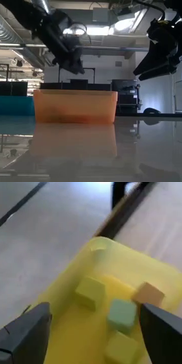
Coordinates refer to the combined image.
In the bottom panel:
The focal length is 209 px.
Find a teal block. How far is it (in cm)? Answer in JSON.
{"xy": [121, 314], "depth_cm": 24.1}
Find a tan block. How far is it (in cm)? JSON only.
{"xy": [148, 294], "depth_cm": 25.0}
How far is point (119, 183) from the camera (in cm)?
40.1
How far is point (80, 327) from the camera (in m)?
0.27
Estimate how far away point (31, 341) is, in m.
0.08
